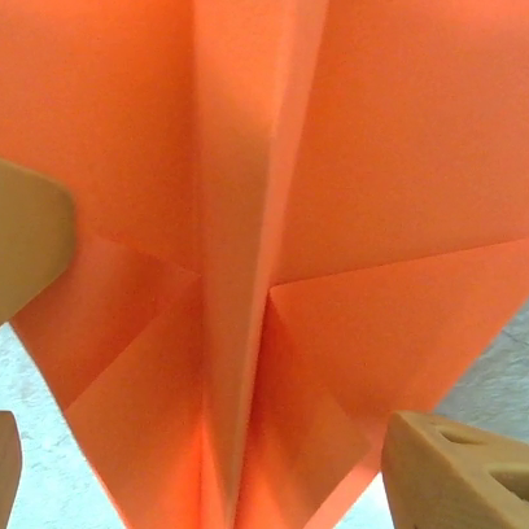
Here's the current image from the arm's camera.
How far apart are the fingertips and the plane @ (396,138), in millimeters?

Something like 66mm.

